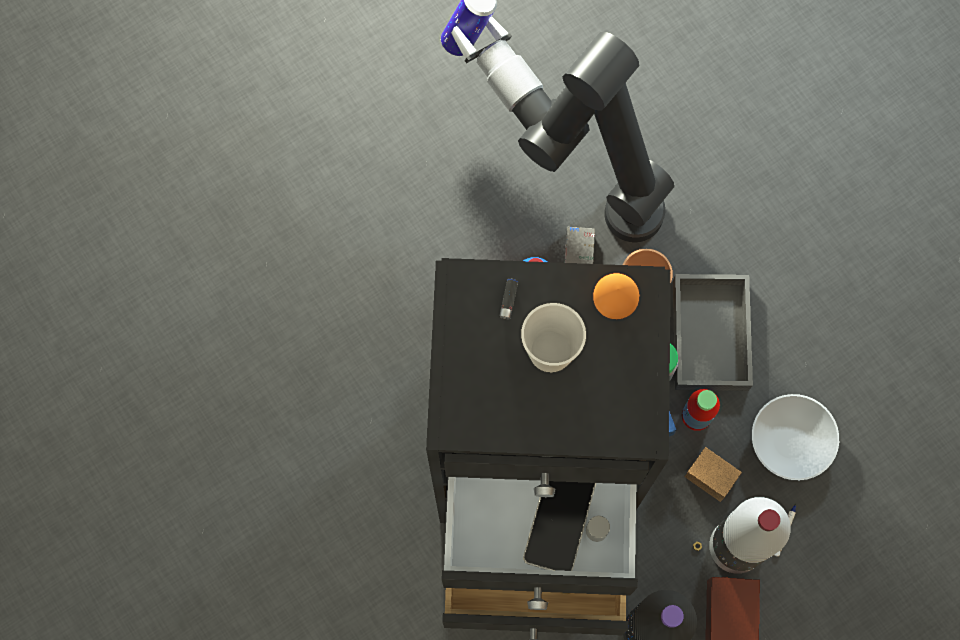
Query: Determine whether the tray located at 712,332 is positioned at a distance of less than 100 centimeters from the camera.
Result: Nope.
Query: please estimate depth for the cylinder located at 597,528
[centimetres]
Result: 214 centimeters.
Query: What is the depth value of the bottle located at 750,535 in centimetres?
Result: 232 centimeters.
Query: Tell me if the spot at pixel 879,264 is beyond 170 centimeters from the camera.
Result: Yep.
